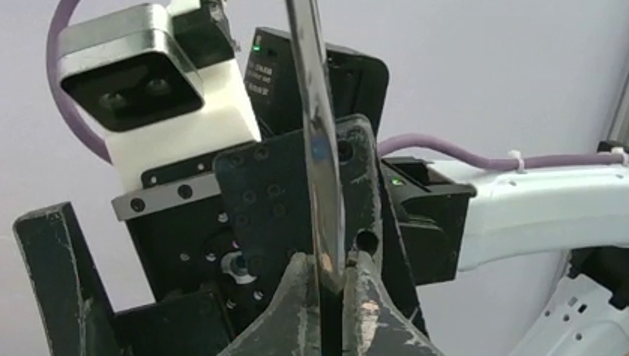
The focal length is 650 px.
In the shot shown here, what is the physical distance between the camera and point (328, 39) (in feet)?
2.275

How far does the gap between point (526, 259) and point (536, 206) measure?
0.441 meters

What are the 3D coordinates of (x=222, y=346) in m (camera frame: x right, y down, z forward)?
(-0.036, 0.067, 0.259)

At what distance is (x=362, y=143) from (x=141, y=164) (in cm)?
9.4

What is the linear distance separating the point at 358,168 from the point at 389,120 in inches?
20.32

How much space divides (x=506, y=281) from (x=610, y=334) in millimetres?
349

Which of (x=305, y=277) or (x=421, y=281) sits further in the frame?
(x=421, y=281)

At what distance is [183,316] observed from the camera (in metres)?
0.260

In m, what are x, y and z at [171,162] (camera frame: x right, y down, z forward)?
(-0.057, -0.006, 0.262)

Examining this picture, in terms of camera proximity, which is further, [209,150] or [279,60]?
[279,60]

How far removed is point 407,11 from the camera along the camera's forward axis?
69.7cm

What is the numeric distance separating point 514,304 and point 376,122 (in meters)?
0.575

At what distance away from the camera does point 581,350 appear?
1.555 feet

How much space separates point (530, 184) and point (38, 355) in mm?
610

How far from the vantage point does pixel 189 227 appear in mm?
265

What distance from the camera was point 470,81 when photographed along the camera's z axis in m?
0.731

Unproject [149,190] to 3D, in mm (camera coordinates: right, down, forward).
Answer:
(-64, 5, 257)

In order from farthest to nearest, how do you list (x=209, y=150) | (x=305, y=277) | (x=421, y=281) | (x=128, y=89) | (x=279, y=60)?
(x=421, y=281), (x=279, y=60), (x=209, y=150), (x=128, y=89), (x=305, y=277)

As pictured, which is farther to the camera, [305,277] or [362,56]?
[362,56]

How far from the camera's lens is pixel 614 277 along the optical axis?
1.557ft

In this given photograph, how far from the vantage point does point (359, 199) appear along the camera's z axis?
22.1 centimetres

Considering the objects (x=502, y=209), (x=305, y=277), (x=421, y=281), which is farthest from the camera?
(x=502, y=209)

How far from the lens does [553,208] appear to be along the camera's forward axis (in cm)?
40.5
